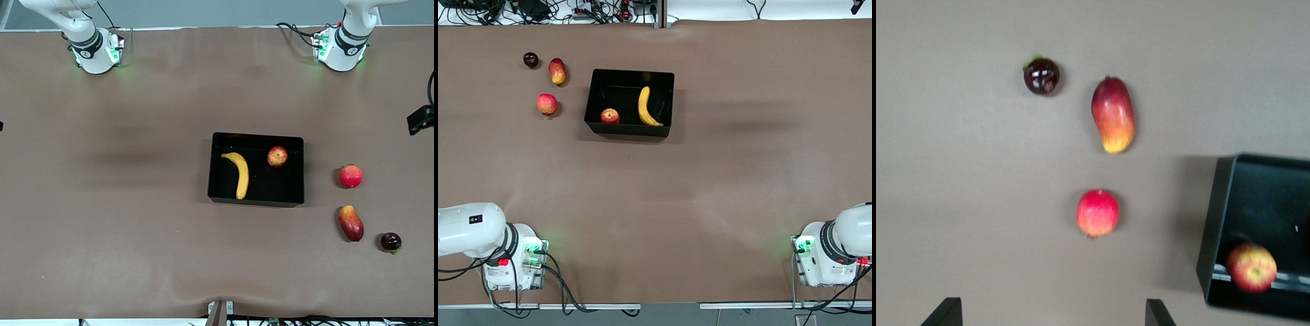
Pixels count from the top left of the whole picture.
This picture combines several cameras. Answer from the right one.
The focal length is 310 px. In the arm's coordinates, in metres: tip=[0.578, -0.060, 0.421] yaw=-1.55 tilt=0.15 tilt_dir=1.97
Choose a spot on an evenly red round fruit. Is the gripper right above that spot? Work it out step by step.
Evenly red round fruit: at (1098, 212)
Where the gripper would land: (1097, 203)
Gap right in the picture ≈ 0.002 m
Gap up in the picture ≈ -0.015 m
Picture right, in the arm's axes = (cos(yaw), sin(yaw)) = (cos(-1.55), sin(-1.55)) = (0.021, -1.000)
Picture up, in the arm's axes = (-sin(yaw), cos(yaw)) = (1.000, 0.021)
Move = gap right × picture right + gap up × picture up = 0.002 × (0.021, -1.000) + (-0.015) × (1.000, 0.021) = (-0.015, -0.002) m
Target = tip + move = (0.578, -0.060) + (-0.015, -0.002) = (0.563, -0.062) m
Distance to move = √((-0.015)² + (-0.002)²) = 0.015 m
Lined up (within 0.02 m)? 0.015 < 0.02, so yes
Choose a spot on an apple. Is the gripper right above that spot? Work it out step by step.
Apple: at (1252, 267)
Where the gripper would land: (1097, 203)
Gap right in the picture ≈ 0.248 m
Gap up in the picture ≈ -0.103 m
Picture right, in the arm's axes = (cos(yaw), sin(yaw)) = (cos(-1.55), sin(-1.55)) = (0.021, -1.000)
Picture up, in the arm's axes = (-sin(yaw), cos(yaw)) = (1.000, 0.021)
Move = gap right × picture right + gap up × picture up = 0.248 × (0.021, -1.000) + (-0.103) × (1.000, 0.021) = (-0.098, -0.250) m
Target = tip + move = (0.578, -0.060) + (-0.098, -0.250) = (0.480, -0.310) m
Distance to move = √((-0.098)² + (-0.250)²) = 0.269 m
Lined up (within 0.02 m)? 0.269 ≥ 0.02, so no
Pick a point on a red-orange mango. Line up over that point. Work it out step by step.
Red-orange mango: at (1113, 113)
Where the gripper would land: (1097, 203)
Gap right in the picture ≈ 0.026 m
Gap up in the picture ≈ 0.143 m
Picture right, in the arm's axes = (cos(yaw), sin(yaw)) = (cos(-1.55), sin(-1.55)) = (0.021, -1.000)
Picture up, in the arm's axes = (-sin(yaw), cos(yaw)) = (1.000, 0.021)
Move = gap right × picture right + gap up × picture up = 0.026 × (0.021, -1.000) + 0.143 × (1.000, 0.021) = (0.144, -0.023) m
Target = tip + move = (0.578, -0.060) + (0.144, -0.023) = (0.722, -0.083) m
Distance to move = √(0.144² + (-0.023)²) = 0.146 m
Lined up before moving (within 0.02 m)? 0.146 ≥ 0.02, so no
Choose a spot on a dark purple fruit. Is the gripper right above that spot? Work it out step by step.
Dark purple fruit: at (1042, 77)
Where the gripper would land: (1097, 203)
Gap right in the picture ≈ -0.089 m
Gap up in the picture ≈ 0.207 m
Picture right, in the arm's axes = (cos(yaw), sin(yaw)) = (cos(-1.55), sin(-1.55)) = (0.021, -1.000)
Picture up, in the arm's axes = (-sin(yaw), cos(yaw)) = (1.000, 0.021)
Move = gap right × picture right + gap up × picture up = -0.089 × (0.021, -1.000) + 0.207 × (1.000, 0.021) = (0.205, 0.093) m
Target = tip + move = (0.578, -0.060) + (0.205, 0.093) = (0.783, 0.033) m
Distance to move = √(0.205² + 0.093²) = 0.225 m
Lined up (within 0.02 m)? 0.225 ≥ 0.02, so no
